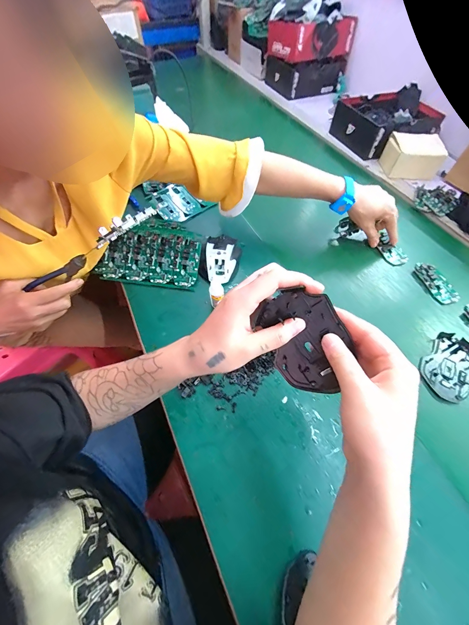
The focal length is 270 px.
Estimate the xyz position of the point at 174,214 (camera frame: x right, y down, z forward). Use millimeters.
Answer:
(-139, -226, 621)

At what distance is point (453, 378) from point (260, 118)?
3.846 feet

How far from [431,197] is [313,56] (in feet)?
2.267

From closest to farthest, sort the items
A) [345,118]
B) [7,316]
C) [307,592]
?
1. [307,592]
2. [7,316]
3. [345,118]

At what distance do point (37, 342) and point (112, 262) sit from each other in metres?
0.332

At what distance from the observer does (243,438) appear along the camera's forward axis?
374 mm

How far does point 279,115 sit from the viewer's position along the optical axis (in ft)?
3.501

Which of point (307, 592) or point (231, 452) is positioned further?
point (231, 452)

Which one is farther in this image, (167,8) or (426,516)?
(167,8)

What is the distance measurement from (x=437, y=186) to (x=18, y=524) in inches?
36.78

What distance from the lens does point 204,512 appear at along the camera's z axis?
0.332 m

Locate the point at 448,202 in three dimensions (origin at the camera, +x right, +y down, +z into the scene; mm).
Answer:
(512, -264, 646)

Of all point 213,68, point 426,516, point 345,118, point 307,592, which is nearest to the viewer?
point 307,592

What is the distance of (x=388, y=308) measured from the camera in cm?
49.4

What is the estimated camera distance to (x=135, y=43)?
88.6 centimetres

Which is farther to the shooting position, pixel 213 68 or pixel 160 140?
pixel 213 68

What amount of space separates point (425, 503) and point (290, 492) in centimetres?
16.1

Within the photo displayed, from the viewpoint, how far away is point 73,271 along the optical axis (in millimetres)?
438

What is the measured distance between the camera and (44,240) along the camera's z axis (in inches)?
17.54

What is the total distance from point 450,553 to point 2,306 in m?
0.670

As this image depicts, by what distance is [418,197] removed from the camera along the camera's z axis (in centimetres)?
66.2

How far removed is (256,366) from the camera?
0.421m

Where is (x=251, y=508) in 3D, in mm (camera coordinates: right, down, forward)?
(21, 241, 331)
